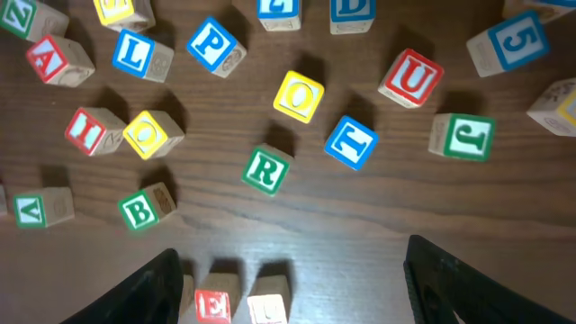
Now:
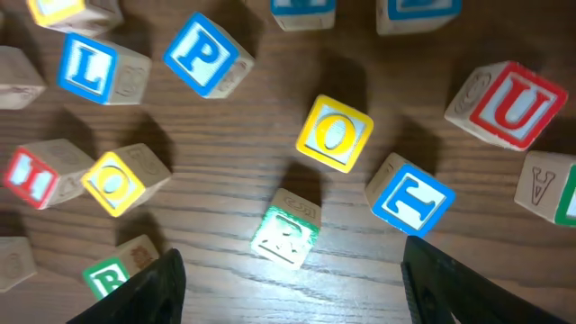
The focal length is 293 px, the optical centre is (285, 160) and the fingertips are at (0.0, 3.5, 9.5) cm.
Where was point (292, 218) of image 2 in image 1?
[271, 157]
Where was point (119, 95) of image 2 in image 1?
[152, 73]
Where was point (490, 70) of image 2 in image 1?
[399, 55]
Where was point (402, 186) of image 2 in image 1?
[344, 131]
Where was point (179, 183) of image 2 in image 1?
[190, 141]
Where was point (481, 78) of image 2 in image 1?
[395, 61]
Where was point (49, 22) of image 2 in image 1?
[108, 22]
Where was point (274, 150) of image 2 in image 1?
[259, 116]
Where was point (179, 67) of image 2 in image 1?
[196, 53]
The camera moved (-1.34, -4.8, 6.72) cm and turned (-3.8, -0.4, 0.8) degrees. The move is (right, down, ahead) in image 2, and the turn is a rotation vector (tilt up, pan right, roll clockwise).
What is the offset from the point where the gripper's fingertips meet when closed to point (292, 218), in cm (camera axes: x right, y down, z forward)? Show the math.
Match in image 1: (271, 157)
Lens distortion: small
Without the rotation = (271, 157) rotated by (3.8, 0.4, -0.8) degrees = (273, 138)
Shift in y = 138 − 218 = -80 px
Pixels from centre = 138 − 160 = -22 px
Depth = (focal length × move down − pixels from centre × move ahead) ÷ shift = (293 × (-4.8) − (-22) × 6.72) ÷ (-80) = (-1406.4 − (-147.84)) ÷ (-80) = -1258.56 ÷ (-80) = 15.7 cm
Right of the camera = (x − centre x) × depth ÷ focal length = (292 − 285) × 15.7 ÷ 293 = 0.4 cm
Down from the camera = (y − centre y) × depth ÷ focal length = (218 − 160) × 15.7 ÷ 293 = 3.1 cm
From the fingertips = (right, down, depth) − fingertips = (0.4, 3.1, 15.7) − (0.0, 3.5, 9.5) = (0.4, -0.4, 6.2) cm
Is that point where the fingertips would close? no
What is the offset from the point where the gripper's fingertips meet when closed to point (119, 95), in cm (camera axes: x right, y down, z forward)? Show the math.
Match in image 1: (152, 73)
Lens distortion: small
Without the rotation = (152, 73) rotated by (3.8, 0.4, -0.8) degrees = (150, 54)
Shift in y = 54 − 95 = -41 px
Pixels from centre = 54 − 160 = -106 px
Depth = (focal length × move down − pixels from centre × move ahead) ÷ shift = (293 × (-4.8) − (-106) × 6.72) ÷ (-41) = (-1406.4 − (-712.32)) ÷ (-41) = -694.08 ÷ (-41) = 16.9 cm
Right of the camera = (x − centre x) × depth ÷ focal length = (119 − 285) × 16.9 ÷ 293 = -9.6 cm
Down from the camera = (y − centre y) × depth ÷ focal length = (95 − 160) × 16.9 ÷ 293 = -3.7 cm
From the fingertips = (right, down, depth) − fingertips = (-9.6, -3.7, 16.9) − (0.0, 3.5, 9.5) = (-9.6, -7.2, 7.4) cm
Is that point where the fingertips would close? no
